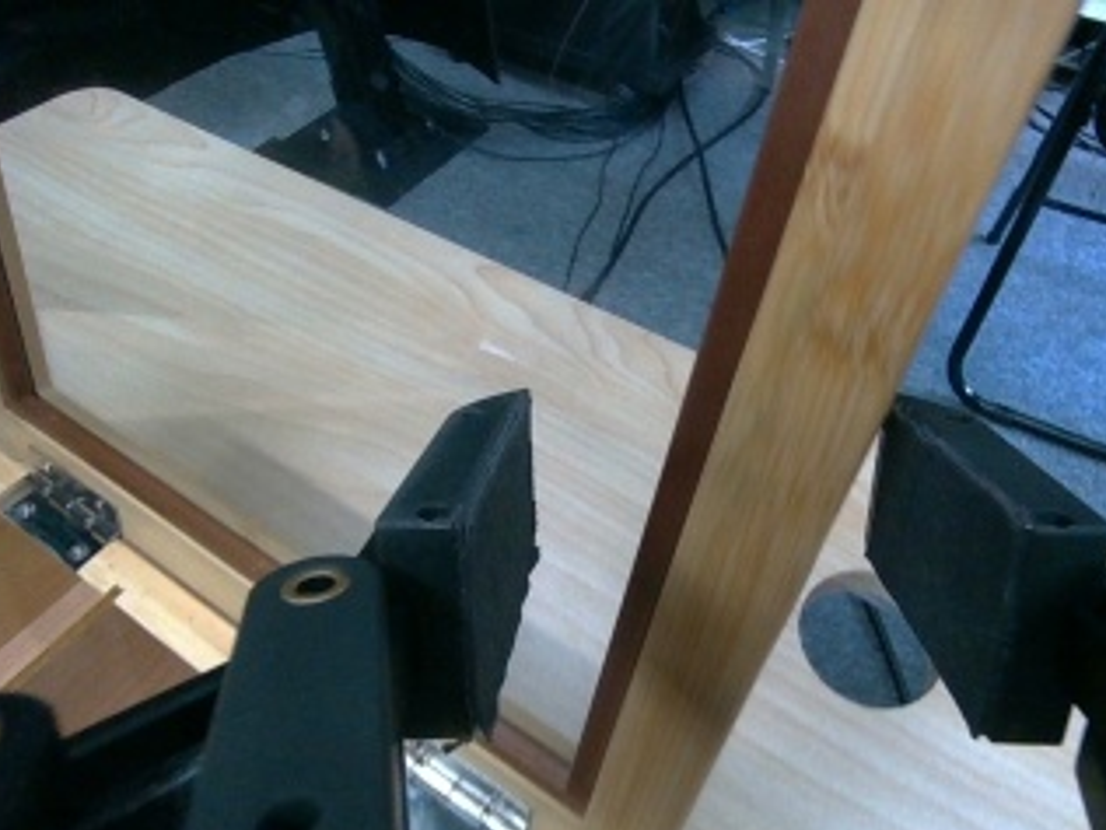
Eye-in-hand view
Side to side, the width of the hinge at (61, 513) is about 1.7 centimeters.
